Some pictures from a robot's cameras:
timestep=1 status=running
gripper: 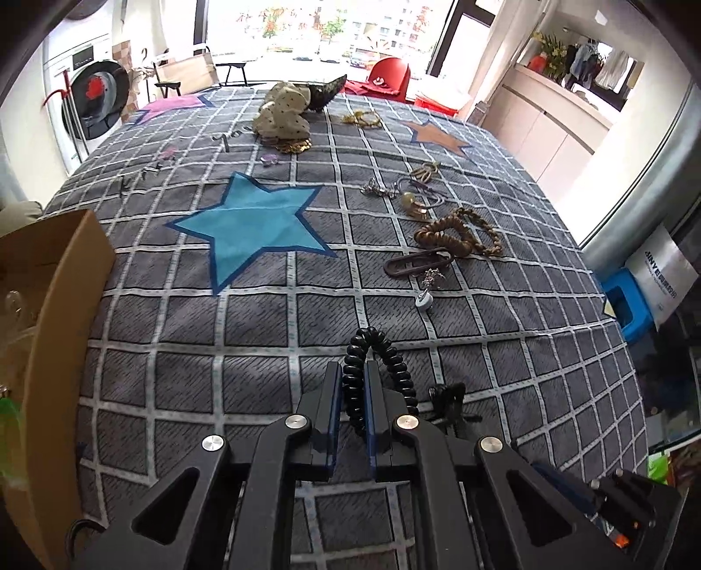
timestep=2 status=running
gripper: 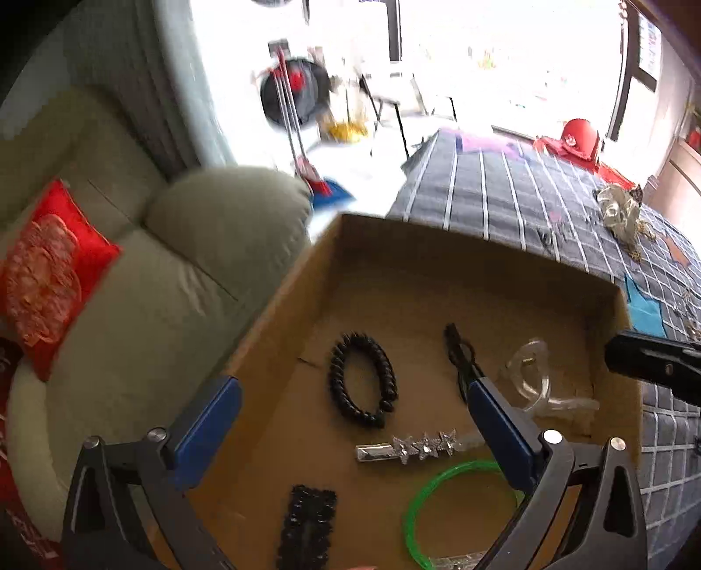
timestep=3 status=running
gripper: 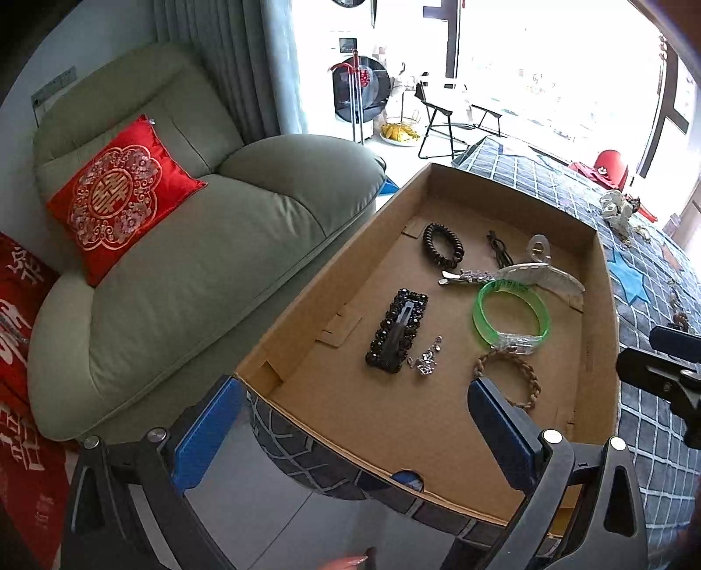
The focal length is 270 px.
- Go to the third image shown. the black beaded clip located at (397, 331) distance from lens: 20.9cm
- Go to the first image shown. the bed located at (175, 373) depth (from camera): 12.4cm
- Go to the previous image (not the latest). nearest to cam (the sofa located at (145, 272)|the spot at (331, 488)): The spot at (331, 488)
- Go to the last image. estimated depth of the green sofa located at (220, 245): 42.9cm
